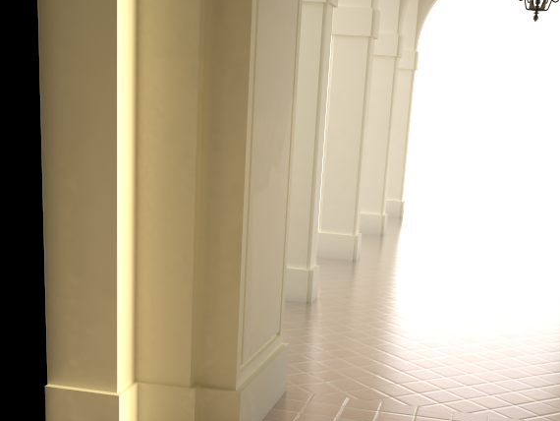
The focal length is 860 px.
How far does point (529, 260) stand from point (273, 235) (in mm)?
10721

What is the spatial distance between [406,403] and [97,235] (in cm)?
307

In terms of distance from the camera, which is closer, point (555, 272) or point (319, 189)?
point (319, 189)

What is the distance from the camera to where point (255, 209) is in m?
6.10

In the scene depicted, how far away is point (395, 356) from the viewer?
8.68 m

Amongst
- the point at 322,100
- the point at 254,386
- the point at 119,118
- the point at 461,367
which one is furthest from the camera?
the point at 322,100

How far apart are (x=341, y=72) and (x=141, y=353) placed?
9.44 meters

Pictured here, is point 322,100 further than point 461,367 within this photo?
Yes

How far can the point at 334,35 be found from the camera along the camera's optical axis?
14.6 m

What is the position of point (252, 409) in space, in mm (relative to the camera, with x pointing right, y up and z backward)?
(-212, -1445, -6201)

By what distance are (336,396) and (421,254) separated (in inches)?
361

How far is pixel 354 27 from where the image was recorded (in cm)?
1448

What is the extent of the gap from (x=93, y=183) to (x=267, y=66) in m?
1.45

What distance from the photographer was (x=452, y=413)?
6.95 metres

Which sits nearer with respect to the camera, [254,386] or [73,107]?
[73,107]

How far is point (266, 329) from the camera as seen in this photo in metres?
6.68

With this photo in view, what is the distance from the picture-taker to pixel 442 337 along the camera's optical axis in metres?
9.61

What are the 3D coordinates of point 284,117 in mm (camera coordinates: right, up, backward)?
(38, 674, -6716)

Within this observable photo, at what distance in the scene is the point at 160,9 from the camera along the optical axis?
5696mm

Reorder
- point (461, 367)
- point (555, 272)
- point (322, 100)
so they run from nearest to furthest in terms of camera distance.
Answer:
point (461, 367) → point (322, 100) → point (555, 272)

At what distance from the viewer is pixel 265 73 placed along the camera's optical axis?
609 centimetres

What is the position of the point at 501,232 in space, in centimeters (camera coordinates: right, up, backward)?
(526, -51, -2053)

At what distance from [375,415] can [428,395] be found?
0.81 meters
